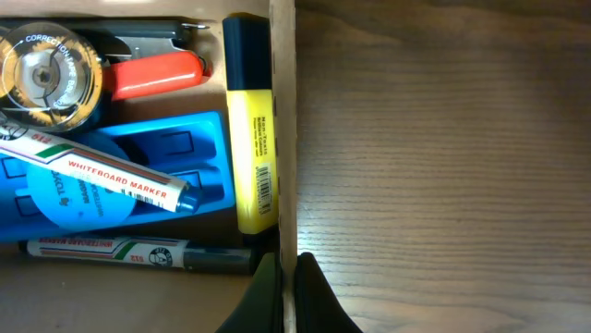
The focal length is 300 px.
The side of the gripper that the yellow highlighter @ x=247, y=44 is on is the left.
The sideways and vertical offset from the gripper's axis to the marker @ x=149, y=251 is 3.0 inches left and 1.4 inches down.
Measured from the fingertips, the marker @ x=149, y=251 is 3.9 inches away.
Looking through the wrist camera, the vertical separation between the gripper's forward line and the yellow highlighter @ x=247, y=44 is 2.5 inches up.
